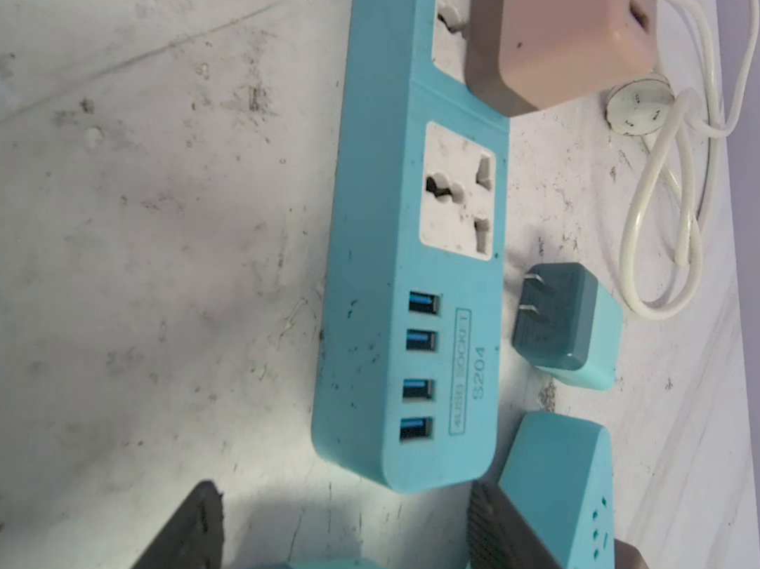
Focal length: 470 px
left/right shift for the blue power strip near [409, 357]: right 1.6 centimeters
the teal plug near [568, 325] along-axis offset from the gripper tips: 9.8 centimeters
up-down alignment to the blue power strip near [409, 357], tool frame: up 0.5 centimeters
the blue power strip near [409, 357] offset from the gripper tips along pointing direction: 3.9 centimeters
